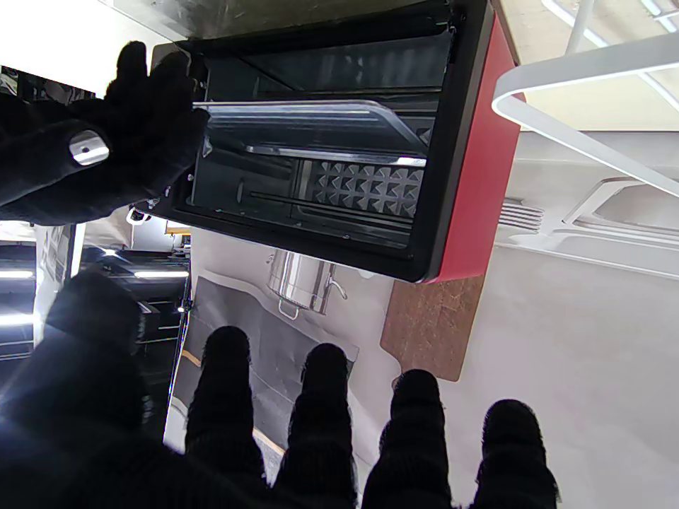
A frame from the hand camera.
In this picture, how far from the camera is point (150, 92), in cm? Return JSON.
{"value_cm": 23.2}
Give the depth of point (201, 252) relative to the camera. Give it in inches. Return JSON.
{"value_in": 41.2}
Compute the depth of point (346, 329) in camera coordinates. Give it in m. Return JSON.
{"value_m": 0.715}
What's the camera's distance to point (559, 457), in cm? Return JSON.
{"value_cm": 50.4}
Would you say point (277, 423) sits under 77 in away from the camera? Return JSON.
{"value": true}
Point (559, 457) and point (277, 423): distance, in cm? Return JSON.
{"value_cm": 59.2}
